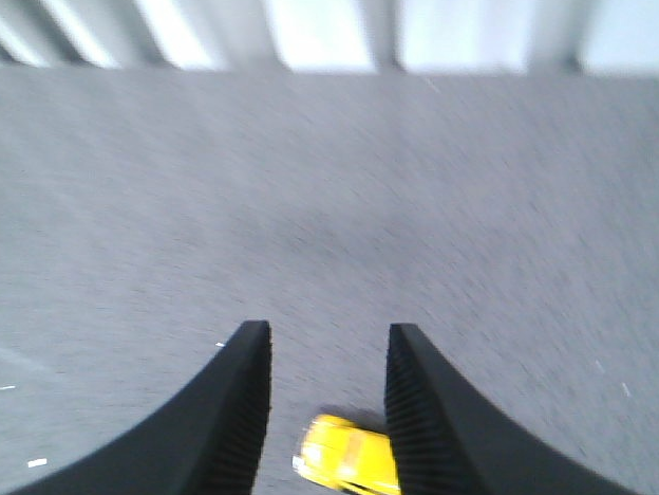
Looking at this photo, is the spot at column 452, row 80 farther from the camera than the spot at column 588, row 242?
Yes
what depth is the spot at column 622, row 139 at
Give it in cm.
51.2 centimeters from the camera.
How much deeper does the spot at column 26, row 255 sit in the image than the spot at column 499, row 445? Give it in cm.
The gap is 45.6 centimeters.
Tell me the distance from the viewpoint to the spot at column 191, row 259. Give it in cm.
The camera is 50.4 centimeters from the spot at column 191, row 259.
